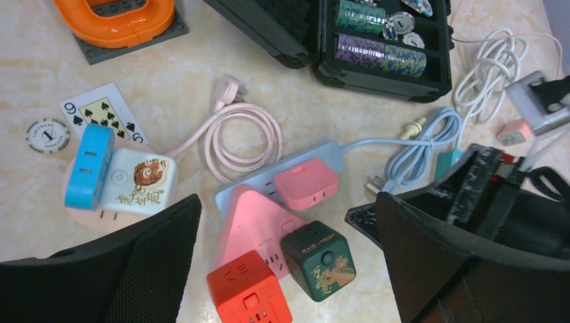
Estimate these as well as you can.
how far away is the red cube near <249, 297> from the camera in this shot
=> 25.6 cm
The red cube near <249, 297> is how far from the grey-blue power strip near <226, 194>?
=> 11.6 cm
Now find how far point <486, 243> is from the pink plug near <306, 185>.
=> 24.3 cm
How far is it from point <439, 79> over to point <310, 98>?
=> 19.8 cm
